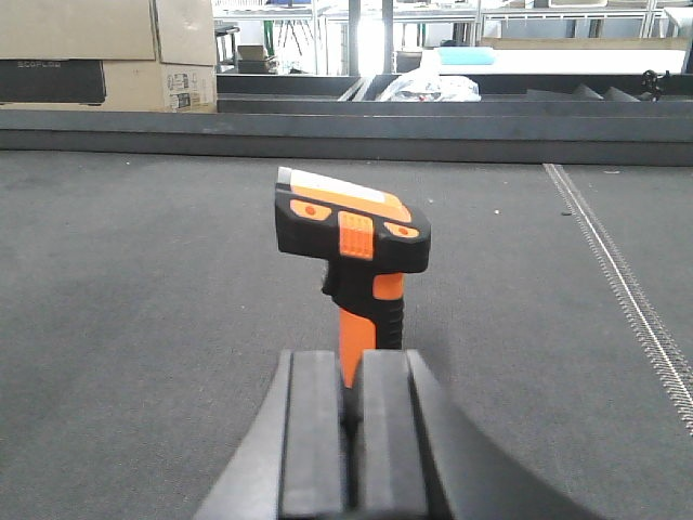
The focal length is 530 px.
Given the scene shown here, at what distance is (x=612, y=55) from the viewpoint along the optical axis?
7.517 feet

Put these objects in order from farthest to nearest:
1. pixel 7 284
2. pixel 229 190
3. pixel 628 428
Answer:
1. pixel 229 190
2. pixel 7 284
3. pixel 628 428

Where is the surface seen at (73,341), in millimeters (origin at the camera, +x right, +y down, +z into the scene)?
(-252, 89, 495)

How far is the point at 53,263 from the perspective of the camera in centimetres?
63.3

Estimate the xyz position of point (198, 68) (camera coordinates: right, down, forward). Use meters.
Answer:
(-0.309, -0.360, 1.110)

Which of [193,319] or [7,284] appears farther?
[7,284]

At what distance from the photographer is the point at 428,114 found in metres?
1.154

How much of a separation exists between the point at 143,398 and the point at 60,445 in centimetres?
6.4

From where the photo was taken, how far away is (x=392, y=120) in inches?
36.00

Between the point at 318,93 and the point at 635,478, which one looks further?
the point at 318,93

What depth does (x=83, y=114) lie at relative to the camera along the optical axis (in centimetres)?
98.6

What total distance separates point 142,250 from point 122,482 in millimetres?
350

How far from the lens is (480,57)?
2176mm

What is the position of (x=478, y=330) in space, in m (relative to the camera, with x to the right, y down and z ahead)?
(0.118, 0.079, 0.496)

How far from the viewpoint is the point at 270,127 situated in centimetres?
95.1

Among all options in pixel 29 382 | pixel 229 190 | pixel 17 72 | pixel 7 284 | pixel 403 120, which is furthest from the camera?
pixel 17 72

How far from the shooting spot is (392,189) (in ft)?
2.697

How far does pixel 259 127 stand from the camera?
95.3 cm

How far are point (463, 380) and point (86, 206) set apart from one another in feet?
2.009

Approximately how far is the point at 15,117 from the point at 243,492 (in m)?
1.143

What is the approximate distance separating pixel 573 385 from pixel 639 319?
0.129 metres

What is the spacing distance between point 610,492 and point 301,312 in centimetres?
29.4

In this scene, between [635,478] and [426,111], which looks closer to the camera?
[635,478]
